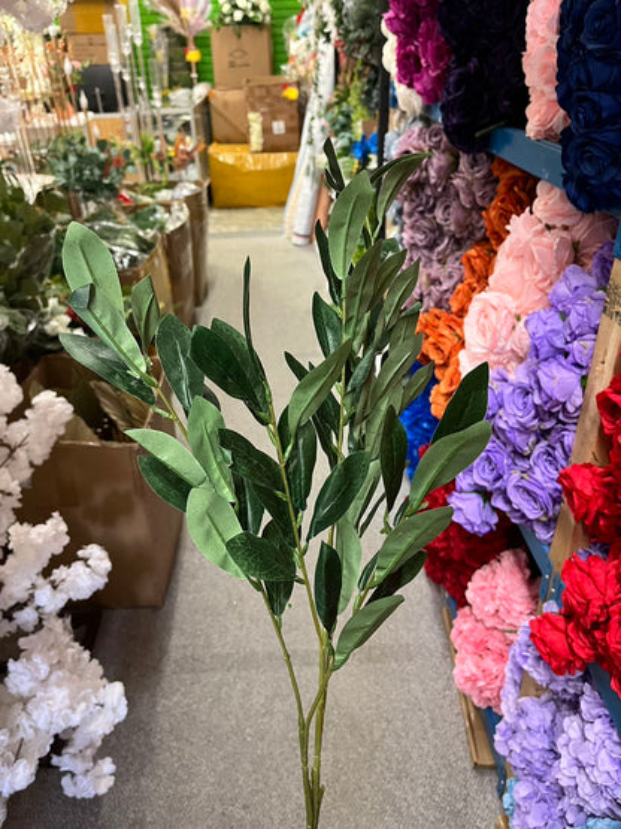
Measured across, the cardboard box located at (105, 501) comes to forty-one centimetres.
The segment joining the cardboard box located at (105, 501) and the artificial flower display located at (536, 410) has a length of one hundred thirteen centimetres.
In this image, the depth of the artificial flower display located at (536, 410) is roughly one hundred seventy-four centimetres.
